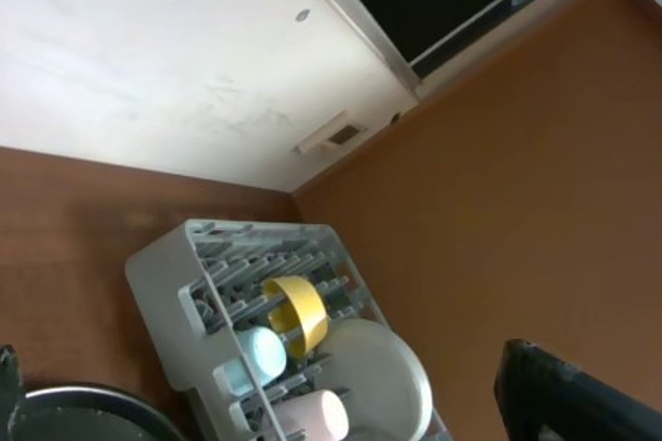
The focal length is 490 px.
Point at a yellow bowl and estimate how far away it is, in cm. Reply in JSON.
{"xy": [300, 313], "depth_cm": 65.2}
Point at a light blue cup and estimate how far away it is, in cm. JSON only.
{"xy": [264, 346], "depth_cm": 54.4}
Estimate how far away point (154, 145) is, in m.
0.710
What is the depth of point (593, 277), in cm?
86.6
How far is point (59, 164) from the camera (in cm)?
61.3
